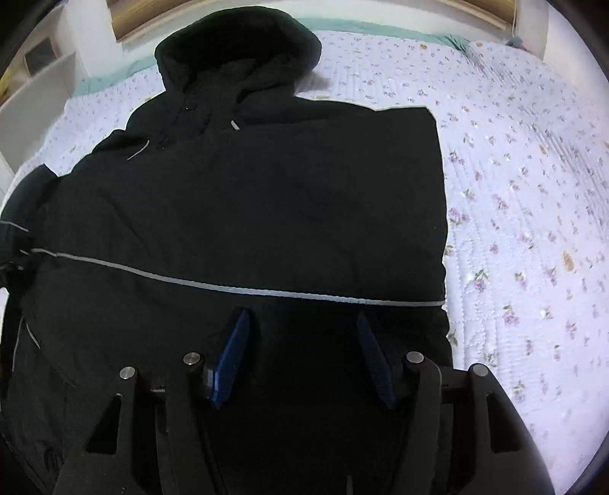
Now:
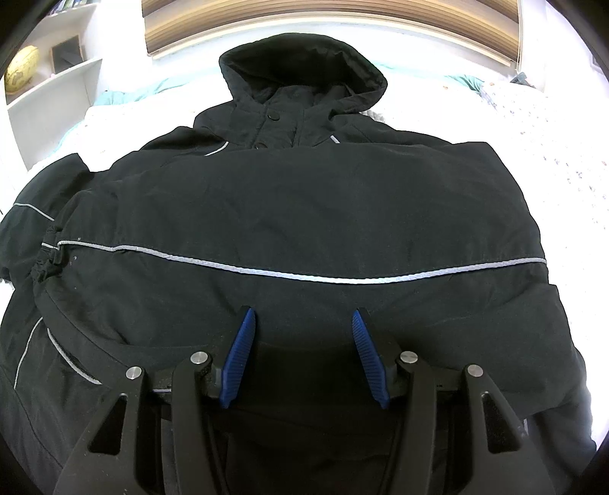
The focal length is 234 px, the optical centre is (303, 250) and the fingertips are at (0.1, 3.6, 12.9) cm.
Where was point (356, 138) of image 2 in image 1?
[255, 120]
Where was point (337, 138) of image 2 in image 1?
[237, 123]
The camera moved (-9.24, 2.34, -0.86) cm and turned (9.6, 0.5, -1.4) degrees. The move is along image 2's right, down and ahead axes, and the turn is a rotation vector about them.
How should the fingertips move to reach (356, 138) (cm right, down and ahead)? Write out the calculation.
In image 1: (255, 120)
Lens distortion: too large to triangulate
Estimated depth ≈ 21.9 cm
Right of the camera ≈ 5.5 cm
Down from the camera ≈ -11.7 cm
From the fingertips = (right, down, depth) − fingertips = (5.5, -11.7, 21.9) − (0.1, 3.6, 12.9) = (5.4, -15.3, 9.0) cm
Between the fingers? no
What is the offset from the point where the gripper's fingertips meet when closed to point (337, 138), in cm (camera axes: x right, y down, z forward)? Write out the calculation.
In image 1: (237, 123)
Lens distortion: too large to triangulate
Estimated depth ≈ 22.4 cm
Right of the camera ≈ 3.6 cm
Down from the camera ≈ -11.9 cm
From the fingertips = (right, down, depth) − fingertips = (3.6, -11.9, 22.4) − (0.1, 3.6, 12.9) = (3.5, -15.5, 9.5) cm
Between the fingers? no
